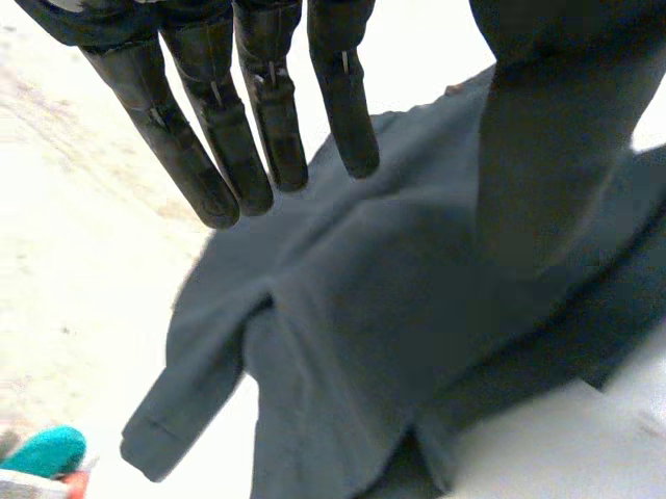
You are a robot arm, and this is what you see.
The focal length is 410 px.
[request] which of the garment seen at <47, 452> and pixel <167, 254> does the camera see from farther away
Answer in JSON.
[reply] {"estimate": "pixel <167, 254>"}
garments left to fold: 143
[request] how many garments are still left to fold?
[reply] 143 garments
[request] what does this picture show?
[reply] a black robotic hand reaches in from the top over a dark, rumpled piece of clothing lying on a pale surface.
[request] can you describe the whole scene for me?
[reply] a dark garment with what looks like a sleeve is spread loosely across a pale, slightly mottled surface. black mechanical fingers hang down from the top of the frame, with a blurry dark part of the hand on the right. there's a bit of teal and red something in the bottom left corner.
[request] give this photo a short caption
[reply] black robot hand above a dark garment
